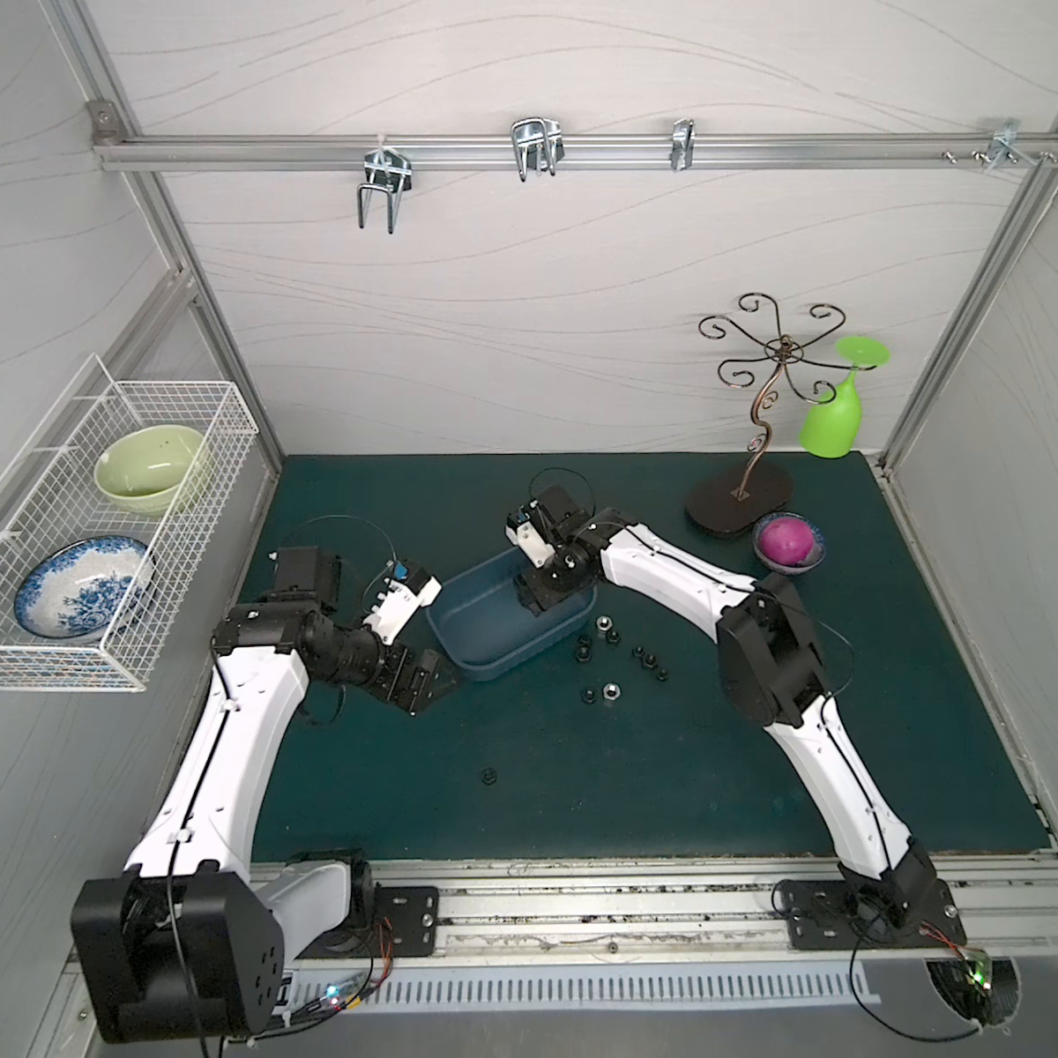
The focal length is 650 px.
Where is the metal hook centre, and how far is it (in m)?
(539, 152), 0.767 m
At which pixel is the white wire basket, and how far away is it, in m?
(85, 563), 0.654 m
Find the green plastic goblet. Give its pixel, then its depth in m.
(830, 428), 0.967 m
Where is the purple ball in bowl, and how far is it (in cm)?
(790, 544), 102.1 cm
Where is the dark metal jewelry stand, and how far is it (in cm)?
(724, 513), 113.6 cm
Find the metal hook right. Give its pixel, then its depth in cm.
(1003, 149), 78.4 cm
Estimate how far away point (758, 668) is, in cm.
60.3
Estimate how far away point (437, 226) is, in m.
0.896
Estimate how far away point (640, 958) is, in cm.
72.6
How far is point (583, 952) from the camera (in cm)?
73.8
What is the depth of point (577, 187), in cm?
86.3
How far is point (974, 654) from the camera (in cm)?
103.2
